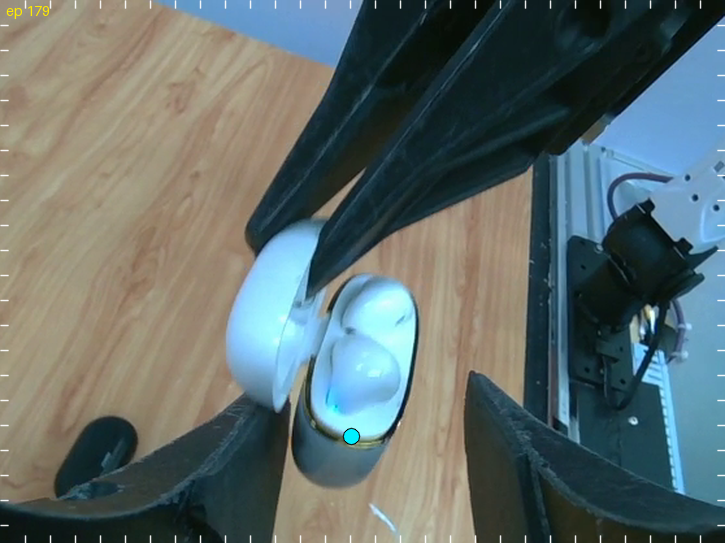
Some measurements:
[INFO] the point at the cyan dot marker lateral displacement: 5 mm to the left
